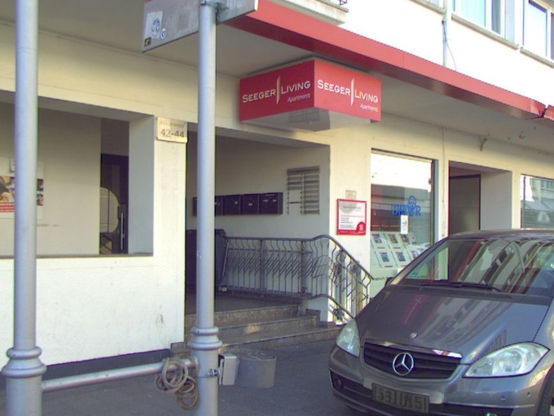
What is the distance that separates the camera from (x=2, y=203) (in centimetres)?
767

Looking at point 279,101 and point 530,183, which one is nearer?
point 279,101

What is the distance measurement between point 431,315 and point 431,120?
6866mm

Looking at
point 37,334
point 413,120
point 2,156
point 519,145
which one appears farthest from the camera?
point 519,145

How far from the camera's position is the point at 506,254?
6.64 m

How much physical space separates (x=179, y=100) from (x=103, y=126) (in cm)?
379

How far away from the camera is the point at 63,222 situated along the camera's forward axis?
324 inches

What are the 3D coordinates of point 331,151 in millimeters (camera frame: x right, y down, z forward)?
(774, -768, 9164)

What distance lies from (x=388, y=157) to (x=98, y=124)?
18.7ft

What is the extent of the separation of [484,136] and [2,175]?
8.86m

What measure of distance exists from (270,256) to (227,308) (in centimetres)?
168

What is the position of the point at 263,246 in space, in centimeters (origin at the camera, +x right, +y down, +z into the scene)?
(-21, 58, 978)

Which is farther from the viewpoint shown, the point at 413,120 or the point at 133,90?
the point at 413,120

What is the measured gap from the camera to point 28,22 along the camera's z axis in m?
2.21

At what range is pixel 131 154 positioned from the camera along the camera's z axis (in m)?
7.22

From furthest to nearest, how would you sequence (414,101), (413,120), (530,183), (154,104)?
(530,183) → (413,120) → (414,101) → (154,104)

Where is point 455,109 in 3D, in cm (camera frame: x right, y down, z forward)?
(277, -148, 1016)

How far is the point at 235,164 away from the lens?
417 inches

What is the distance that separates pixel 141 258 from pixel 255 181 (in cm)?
374

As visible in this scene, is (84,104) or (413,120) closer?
(84,104)

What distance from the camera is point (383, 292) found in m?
5.42

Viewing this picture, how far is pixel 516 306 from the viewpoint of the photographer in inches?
183

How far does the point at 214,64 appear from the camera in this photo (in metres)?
2.81
